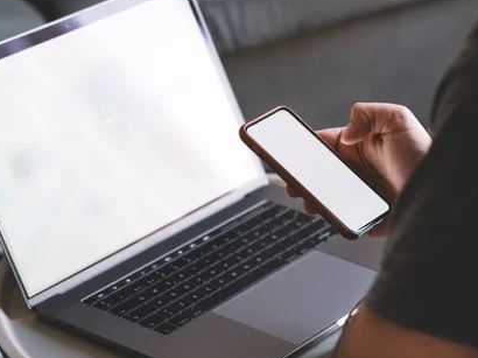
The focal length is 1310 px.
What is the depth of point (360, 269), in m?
1.197
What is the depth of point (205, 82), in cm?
130.8
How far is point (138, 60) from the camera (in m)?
1.269
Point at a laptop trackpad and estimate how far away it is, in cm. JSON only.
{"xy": [301, 297], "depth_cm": 116.1}
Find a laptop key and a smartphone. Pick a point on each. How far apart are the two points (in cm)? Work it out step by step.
Laptop key: pixel (247, 280), depth ≈ 118.9 cm
Smartphone: pixel (315, 172), depth ≈ 117.5 cm
Offset in the image plane ≈ 11.5 cm
Depth offset = 118.9 − 117.5 = 1.4 cm
Total distance = √(offset in the image plane² + depth offset²) = √(11.5² + 1.4²) = 11.6 cm
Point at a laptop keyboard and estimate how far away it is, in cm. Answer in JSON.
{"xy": [211, 268], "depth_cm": 120.9}
